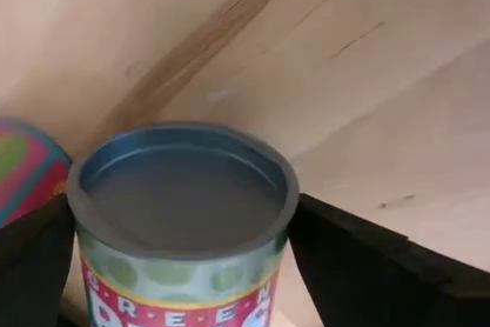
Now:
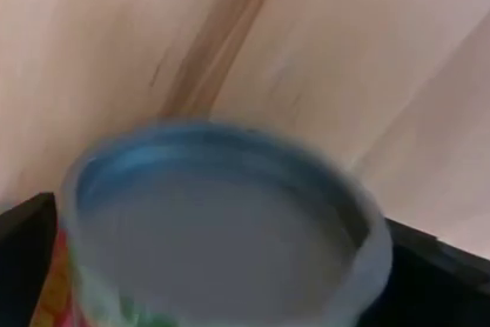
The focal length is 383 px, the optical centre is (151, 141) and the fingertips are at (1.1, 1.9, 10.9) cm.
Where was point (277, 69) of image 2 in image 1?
[220, 99]
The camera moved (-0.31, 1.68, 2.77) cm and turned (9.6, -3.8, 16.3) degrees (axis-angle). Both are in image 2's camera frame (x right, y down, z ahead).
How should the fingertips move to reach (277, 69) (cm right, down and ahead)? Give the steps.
In image 1: (220, 99)
Lens distortion: small
Corrected for the turn = (220, 99) rotated by (-9.6, 3.8, -16.3) degrees = (240, 141)
Shift in y = 141 − 69 = 72 px
Pixels from centre = 141 − 141 = 0 px
Depth = (focal length × move down − pixels from centre × move ahead) ÷ shift = (383 × 1.68 − 0 × 2.77) ÷ 72 = (643.44 − 0) ÷ 72 = 643.44 ÷ 72 = 8.9 cm
Right of the camera = (x − centre x) × depth ÷ focal length = (277 − 151) × 8.9 ÷ 383 = 2.9 cm
Down from the camera = (y − centre y) × depth ÷ focal length = (69 − 141) × 8.9 ÷ 383 = -1.7 cm
Offset = (right, down, depth) − fingertips = (2.9, -1.7, 8.9) − (1.1, 1.9, 10.9) = (1.8, -3.6, -2.0) cm
Is that point where the fingertips would close? no
